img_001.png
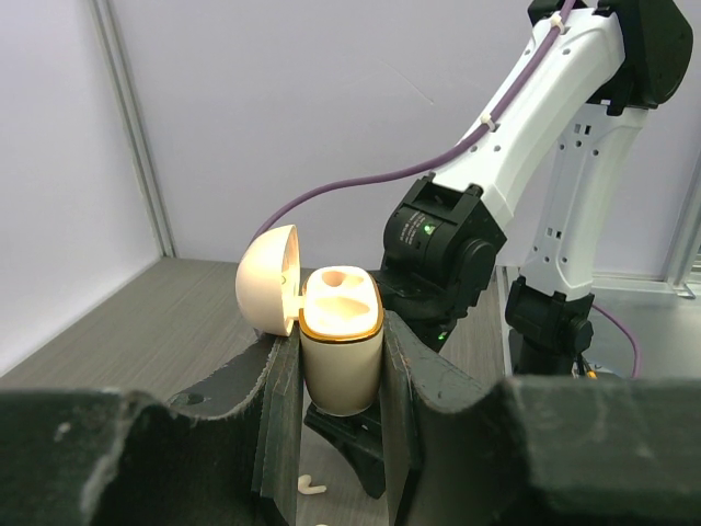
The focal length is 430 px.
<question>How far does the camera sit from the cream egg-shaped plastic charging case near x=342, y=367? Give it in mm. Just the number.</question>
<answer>109</answer>
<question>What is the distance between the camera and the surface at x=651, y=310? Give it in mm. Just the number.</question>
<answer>679</answer>
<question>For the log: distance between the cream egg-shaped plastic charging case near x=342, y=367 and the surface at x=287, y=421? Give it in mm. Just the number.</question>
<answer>23</answer>
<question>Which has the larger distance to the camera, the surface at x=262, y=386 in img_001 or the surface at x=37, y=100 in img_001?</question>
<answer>surface at x=37, y=100 in img_001</answer>
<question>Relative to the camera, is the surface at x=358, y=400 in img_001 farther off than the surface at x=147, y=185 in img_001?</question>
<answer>No</answer>
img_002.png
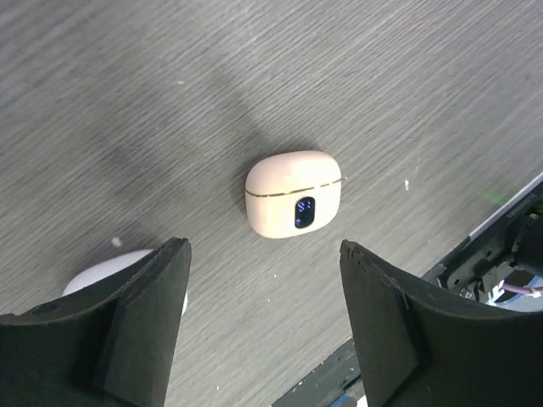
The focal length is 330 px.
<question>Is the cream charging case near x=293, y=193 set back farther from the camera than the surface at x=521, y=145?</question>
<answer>No</answer>
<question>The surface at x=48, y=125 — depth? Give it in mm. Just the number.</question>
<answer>132</answer>
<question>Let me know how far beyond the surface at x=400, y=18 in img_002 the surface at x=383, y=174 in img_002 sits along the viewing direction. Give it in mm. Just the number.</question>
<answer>39</answer>
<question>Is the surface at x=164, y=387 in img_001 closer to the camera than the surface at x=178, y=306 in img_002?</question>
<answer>No</answer>
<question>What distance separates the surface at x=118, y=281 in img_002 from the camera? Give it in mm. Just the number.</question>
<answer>93</answer>
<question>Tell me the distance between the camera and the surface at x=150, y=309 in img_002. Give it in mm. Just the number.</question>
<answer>99</answer>
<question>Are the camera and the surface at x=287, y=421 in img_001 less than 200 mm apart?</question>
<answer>Yes</answer>
